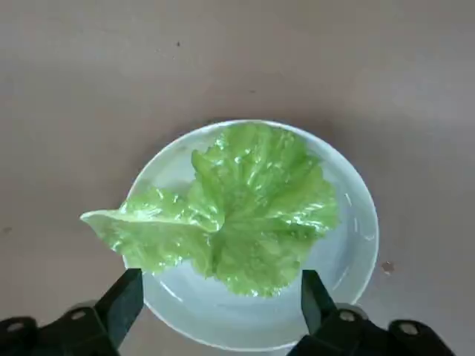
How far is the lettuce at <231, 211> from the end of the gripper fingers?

I estimate 5.5 centimetres.

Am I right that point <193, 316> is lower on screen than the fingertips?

Yes.

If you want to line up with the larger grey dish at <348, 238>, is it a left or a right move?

From what I can see, right.

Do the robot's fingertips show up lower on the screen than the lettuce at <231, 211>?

Yes.

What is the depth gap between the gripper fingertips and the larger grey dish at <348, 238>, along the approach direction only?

5.7 centimetres from the fingertips.

